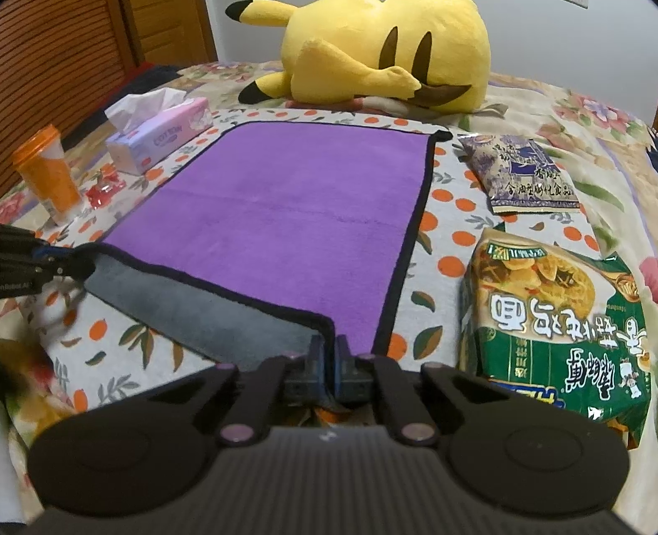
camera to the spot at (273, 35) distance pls about 138cm
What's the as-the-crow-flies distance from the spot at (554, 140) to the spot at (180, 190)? about 58cm
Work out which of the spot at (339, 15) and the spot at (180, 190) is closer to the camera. the spot at (180, 190)
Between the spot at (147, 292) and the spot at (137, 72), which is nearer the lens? the spot at (147, 292)
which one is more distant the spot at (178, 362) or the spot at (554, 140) the spot at (554, 140)
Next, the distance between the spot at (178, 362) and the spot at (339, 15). about 55cm
